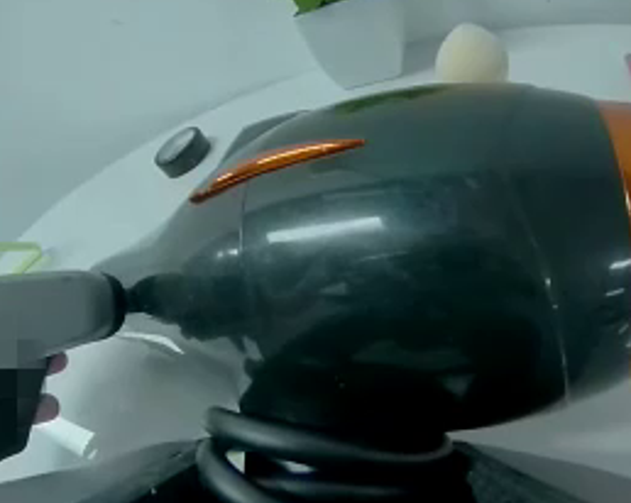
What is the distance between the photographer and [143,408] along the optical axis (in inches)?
6.88

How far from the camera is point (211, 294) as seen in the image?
0.319ft

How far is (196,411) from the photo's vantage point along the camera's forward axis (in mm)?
160

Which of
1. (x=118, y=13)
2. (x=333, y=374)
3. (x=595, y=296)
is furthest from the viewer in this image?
(x=118, y=13)

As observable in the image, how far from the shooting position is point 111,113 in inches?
16.14

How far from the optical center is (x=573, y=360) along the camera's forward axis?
72 mm

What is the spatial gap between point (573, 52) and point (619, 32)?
50 mm

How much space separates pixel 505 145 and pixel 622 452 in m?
0.102

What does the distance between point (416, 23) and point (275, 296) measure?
25.7cm

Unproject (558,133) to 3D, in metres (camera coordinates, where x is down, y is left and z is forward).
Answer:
(-0.027, -0.054, 0.072)

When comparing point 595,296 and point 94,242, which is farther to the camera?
point 94,242

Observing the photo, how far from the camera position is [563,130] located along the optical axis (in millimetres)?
72

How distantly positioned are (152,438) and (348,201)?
0.511ft

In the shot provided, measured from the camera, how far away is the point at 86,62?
0.355 m

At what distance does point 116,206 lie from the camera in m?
0.338

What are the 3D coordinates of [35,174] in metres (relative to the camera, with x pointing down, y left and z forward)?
(-0.129, 0.456, 0.523)

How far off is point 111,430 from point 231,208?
160 millimetres

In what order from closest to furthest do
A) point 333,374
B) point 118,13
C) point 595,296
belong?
point 595,296 < point 333,374 < point 118,13

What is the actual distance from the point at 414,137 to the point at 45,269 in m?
0.389

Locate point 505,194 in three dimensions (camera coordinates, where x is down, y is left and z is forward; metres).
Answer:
(-0.012, -0.040, 0.072)

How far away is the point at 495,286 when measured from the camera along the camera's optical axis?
0.238 feet

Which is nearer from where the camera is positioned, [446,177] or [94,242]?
[446,177]

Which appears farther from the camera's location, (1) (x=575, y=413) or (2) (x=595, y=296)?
(1) (x=575, y=413)
